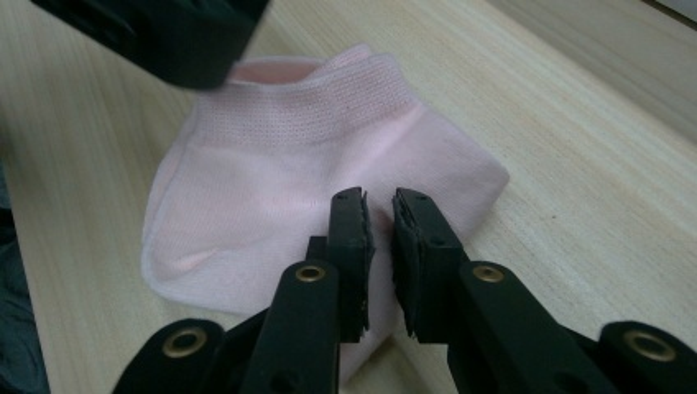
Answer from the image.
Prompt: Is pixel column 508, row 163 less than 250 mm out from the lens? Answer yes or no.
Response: Yes

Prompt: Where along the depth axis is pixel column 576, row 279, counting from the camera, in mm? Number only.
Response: 107

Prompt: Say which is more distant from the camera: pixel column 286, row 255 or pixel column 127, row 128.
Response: pixel column 127, row 128

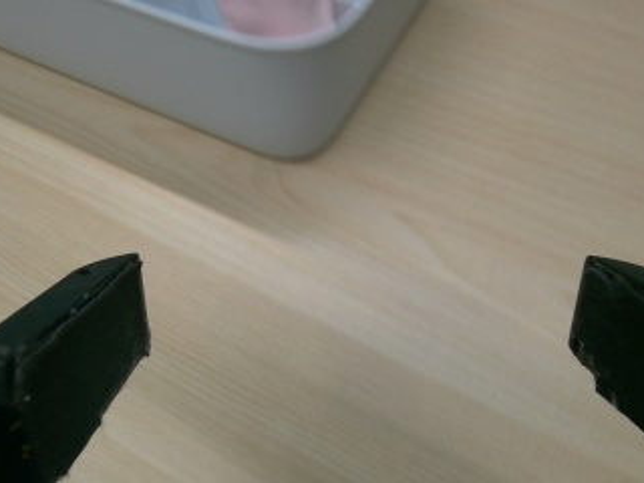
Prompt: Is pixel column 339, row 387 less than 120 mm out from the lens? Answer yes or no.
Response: No

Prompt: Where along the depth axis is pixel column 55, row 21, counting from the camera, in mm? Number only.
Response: 220

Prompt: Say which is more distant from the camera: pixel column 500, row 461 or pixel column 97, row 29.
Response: pixel column 97, row 29

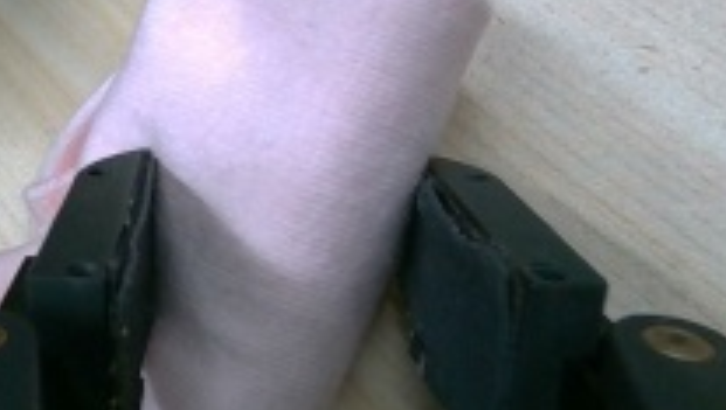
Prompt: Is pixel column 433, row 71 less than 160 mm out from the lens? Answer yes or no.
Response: Yes

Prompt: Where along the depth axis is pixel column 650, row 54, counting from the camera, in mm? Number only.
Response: 118

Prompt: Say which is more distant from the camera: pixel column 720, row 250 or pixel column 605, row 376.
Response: pixel column 720, row 250

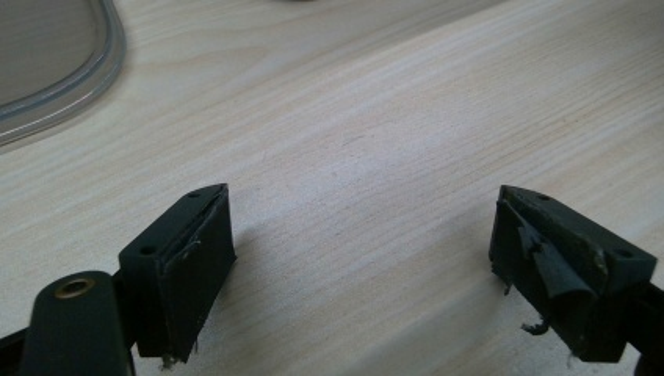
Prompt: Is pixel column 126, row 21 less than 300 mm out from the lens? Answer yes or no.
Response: Yes

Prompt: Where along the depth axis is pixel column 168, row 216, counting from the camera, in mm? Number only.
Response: 73

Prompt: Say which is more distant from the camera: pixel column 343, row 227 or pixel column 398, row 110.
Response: pixel column 398, row 110

